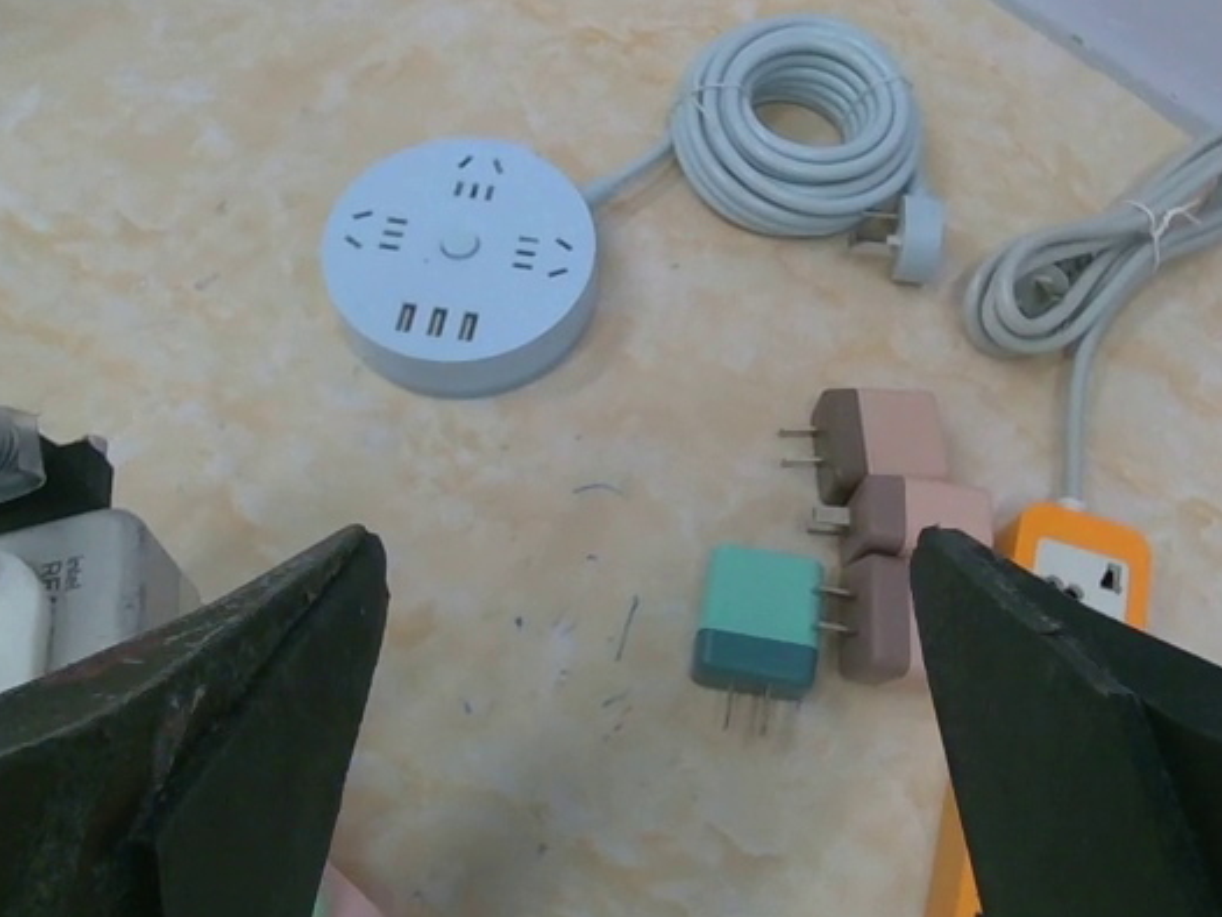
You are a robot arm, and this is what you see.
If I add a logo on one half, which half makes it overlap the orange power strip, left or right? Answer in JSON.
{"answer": "right"}
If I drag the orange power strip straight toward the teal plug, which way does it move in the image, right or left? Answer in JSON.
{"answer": "left"}
